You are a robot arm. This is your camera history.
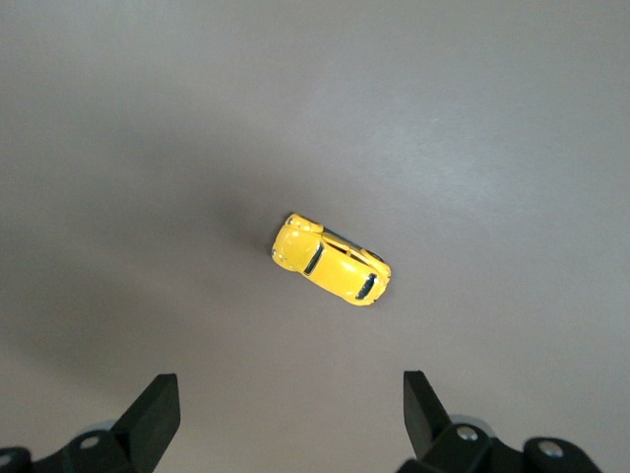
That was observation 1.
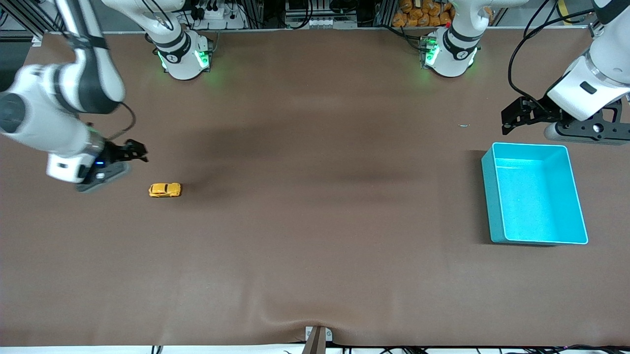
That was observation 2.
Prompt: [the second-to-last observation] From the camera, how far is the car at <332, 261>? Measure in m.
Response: 0.295m.

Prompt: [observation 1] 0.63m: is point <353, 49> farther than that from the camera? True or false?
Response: False.

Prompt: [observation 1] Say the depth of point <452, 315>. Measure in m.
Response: 0.341m.

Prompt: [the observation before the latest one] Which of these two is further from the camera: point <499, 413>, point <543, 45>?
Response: Point <499, 413>.

